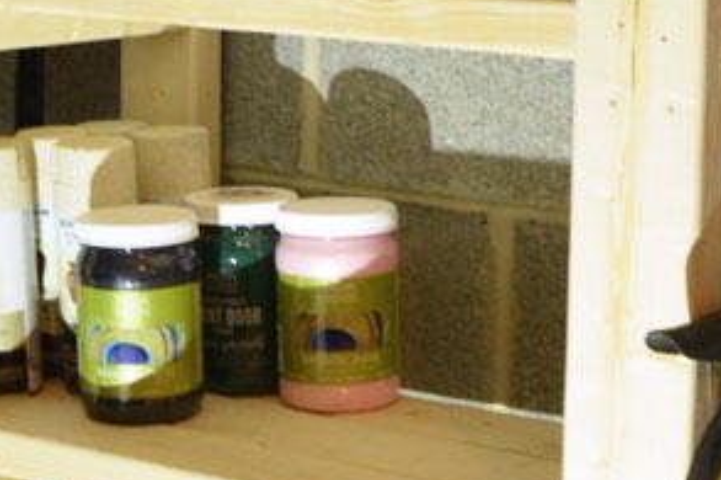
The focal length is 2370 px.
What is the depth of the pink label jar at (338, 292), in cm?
158.7
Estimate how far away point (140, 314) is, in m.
1.584
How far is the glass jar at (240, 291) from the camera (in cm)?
164.2
